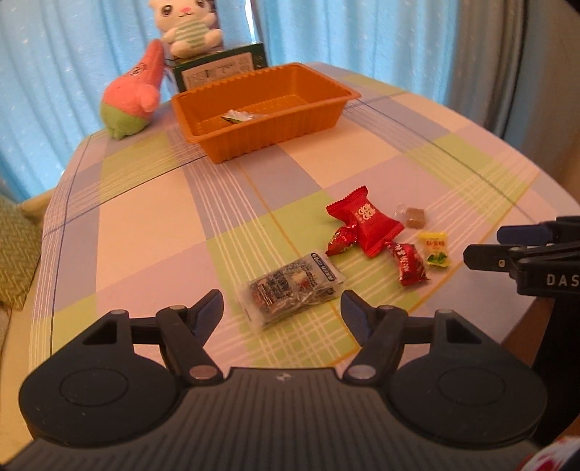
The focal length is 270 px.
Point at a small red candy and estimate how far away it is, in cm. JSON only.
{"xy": [340, 240], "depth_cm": 24.4}
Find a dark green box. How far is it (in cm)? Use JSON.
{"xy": [221, 69], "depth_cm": 48.6}
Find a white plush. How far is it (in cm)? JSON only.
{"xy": [189, 26], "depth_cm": 41.8}
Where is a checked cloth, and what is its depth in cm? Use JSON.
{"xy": [144, 217], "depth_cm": 32.7}
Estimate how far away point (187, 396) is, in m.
0.050
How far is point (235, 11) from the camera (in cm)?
60.0
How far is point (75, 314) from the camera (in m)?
0.230
